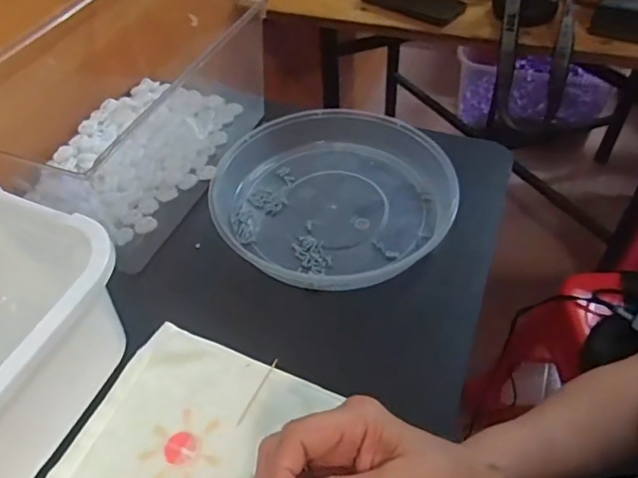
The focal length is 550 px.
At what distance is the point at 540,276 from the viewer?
148.2 cm

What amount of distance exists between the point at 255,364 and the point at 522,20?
2.190 ft

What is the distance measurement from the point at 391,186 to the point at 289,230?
0.397ft

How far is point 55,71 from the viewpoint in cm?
60.0

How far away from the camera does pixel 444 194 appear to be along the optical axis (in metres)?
0.541

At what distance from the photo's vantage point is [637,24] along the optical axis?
2.485 ft

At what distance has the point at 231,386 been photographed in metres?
0.427

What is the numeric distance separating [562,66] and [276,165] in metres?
0.482

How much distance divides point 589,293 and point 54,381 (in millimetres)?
716

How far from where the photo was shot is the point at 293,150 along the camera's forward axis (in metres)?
0.602

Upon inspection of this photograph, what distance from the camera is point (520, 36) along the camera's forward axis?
80.2cm

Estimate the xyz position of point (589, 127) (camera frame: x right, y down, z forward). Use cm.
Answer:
(80.8, -33.6, 164.2)

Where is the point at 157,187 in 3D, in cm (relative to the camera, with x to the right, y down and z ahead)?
(-17.3, -5.6, 57.8)

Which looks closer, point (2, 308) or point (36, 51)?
point (2, 308)

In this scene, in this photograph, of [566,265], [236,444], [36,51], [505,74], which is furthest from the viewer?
[566,265]

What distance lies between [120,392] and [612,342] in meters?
0.624

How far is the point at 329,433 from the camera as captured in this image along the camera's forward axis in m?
0.303

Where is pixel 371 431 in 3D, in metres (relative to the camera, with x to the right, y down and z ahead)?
(0.029, 0.106, 0.307)

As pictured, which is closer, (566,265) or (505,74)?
(505,74)

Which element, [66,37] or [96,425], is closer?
[96,425]

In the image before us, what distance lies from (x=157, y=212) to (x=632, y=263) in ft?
3.517

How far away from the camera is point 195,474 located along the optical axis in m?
0.387

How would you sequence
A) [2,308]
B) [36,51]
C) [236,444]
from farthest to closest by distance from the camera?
[36,51]
[2,308]
[236,444]
